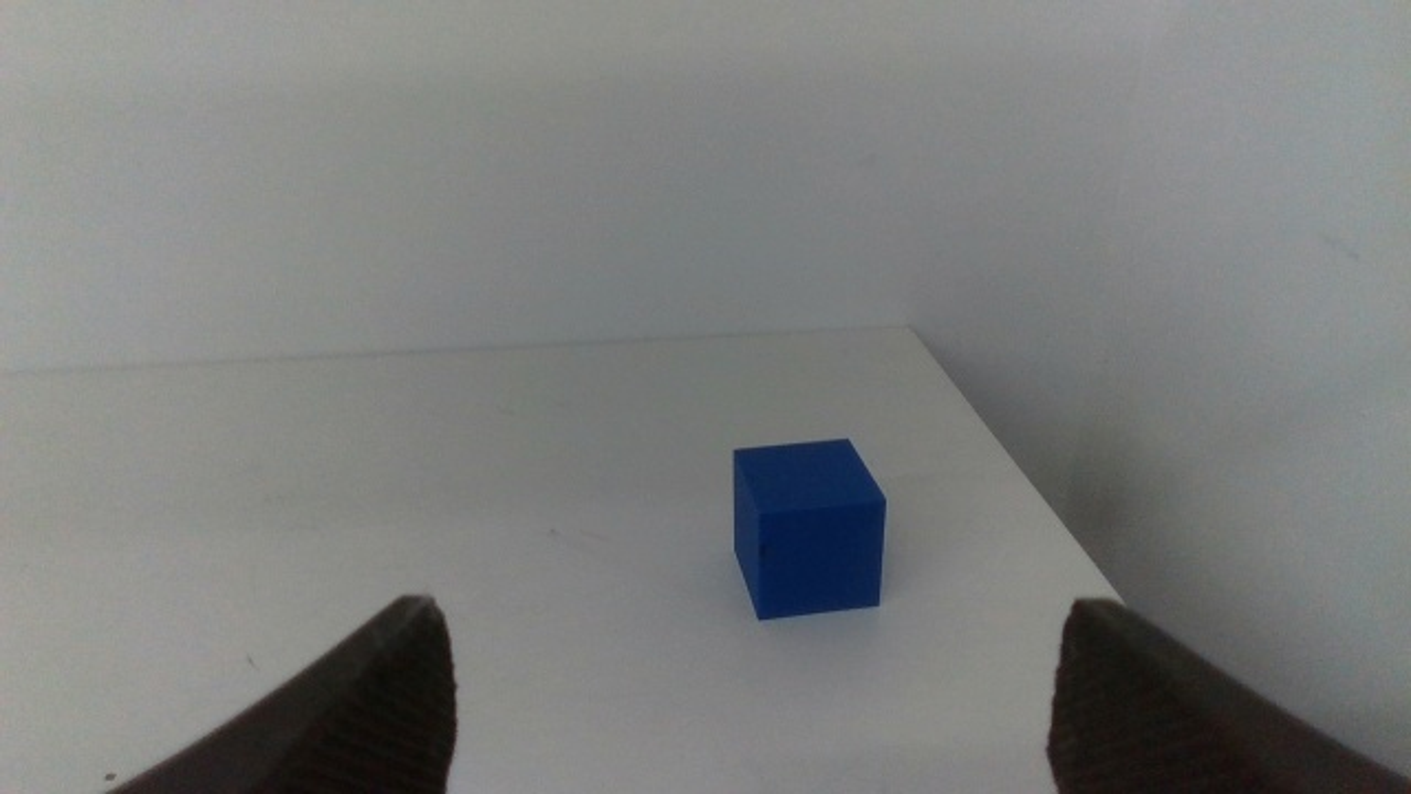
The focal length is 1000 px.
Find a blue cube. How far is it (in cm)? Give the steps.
Pixel: (810, 530)
Endpoints: (802, 445), (818, 611)
Size in the image = sqrt((818 - 802)**2 + (611 - 445)**2) = 167 px
Real size ~ 6.8 cm
Depth = focal length * real size / size in the image = 1000 * 6.8 / 167 = 40.7 cm
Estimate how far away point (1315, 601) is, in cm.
49.3
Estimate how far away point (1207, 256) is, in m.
0.571
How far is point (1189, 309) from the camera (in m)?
0.590
